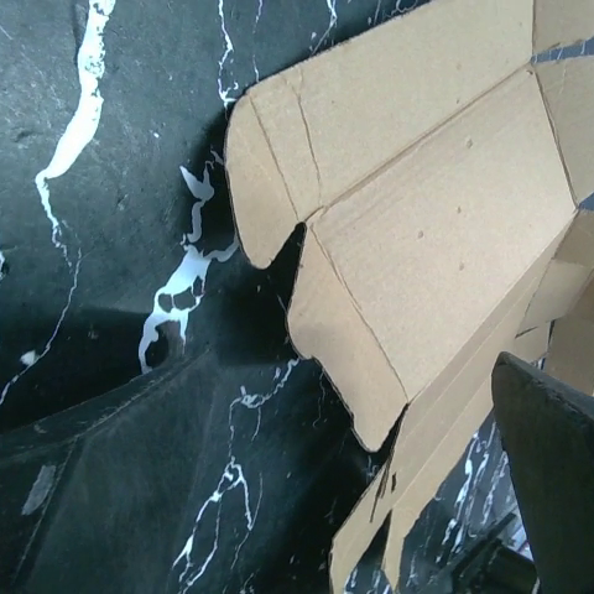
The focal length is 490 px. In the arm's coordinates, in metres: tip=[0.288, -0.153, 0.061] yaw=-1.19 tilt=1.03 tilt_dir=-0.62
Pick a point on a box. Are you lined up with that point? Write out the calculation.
Box: at (433, 157)
Spot straight below the gripper: (246, 324)
Error right in the picture ~ 0.092 m
Error up in the picture ~ 0.053 m
Picture right, in the arm's axes = (cos(yaw), sin(yaw)) = (cos(-1.19), sin(-1.19)) = (0.372, -0.928)
Picture up, in the arm's axes = (-sin(yaw), cos(yaw)) = (0.928, 0.372)
Move = error right * picture right + error up * picture up = 0.092 * (0.372, -0.928) + 0.053 * (0.928, 0.372) = (0.083, -0.066) m
New position = tip + move = (0.288, -0.153) + (0.083, -0.066) = (0.371, -0.219) m
Length of the move = sqrt(0.083**2 + (-0.066)**2) = 0.106 m
Lined up (within 0.02 m)? 0.106 >= 0.02, so no
